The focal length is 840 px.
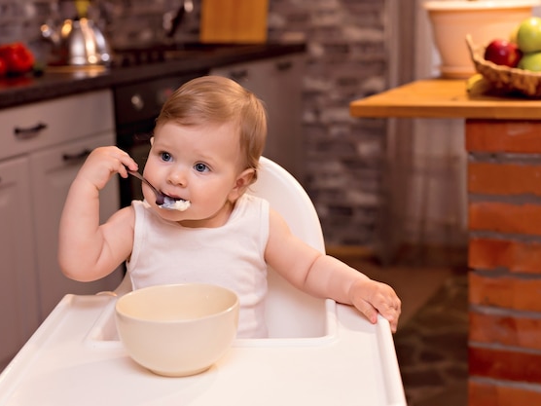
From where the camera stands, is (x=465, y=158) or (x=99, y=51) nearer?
(x=99, y=51)

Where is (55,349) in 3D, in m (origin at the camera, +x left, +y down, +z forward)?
(0.27, 0.18, 1.07)

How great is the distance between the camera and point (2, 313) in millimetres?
2335

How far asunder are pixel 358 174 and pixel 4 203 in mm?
1991

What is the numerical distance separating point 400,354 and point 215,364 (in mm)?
2005

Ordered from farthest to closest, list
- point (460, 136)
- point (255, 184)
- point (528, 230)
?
point (460, 136), point (528, 230), point (255, 184)

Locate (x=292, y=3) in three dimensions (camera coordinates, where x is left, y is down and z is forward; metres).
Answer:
(-0.10, -0.92, 3.87)

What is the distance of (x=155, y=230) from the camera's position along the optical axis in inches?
51.6

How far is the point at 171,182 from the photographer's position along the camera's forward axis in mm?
1173

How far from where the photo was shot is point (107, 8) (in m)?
3.48

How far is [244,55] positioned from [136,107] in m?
0.71

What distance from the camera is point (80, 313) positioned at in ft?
3.89

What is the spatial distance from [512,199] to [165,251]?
3.35 feet

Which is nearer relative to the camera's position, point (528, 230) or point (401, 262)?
point (528, 230)

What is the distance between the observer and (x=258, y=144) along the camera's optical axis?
4.24 ft

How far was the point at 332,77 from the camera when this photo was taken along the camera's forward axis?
3.88 meters

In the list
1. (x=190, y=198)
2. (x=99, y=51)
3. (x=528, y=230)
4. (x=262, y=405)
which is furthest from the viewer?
(x=99, y=51)

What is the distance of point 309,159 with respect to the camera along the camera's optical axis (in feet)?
13.1

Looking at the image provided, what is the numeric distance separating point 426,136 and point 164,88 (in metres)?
1.31

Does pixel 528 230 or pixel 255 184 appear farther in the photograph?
pixel 528 230

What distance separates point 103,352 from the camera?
1.05 meters

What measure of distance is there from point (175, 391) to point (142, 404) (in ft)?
0.15

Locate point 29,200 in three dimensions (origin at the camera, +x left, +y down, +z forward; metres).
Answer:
(0.69, -0.01, 2.41)
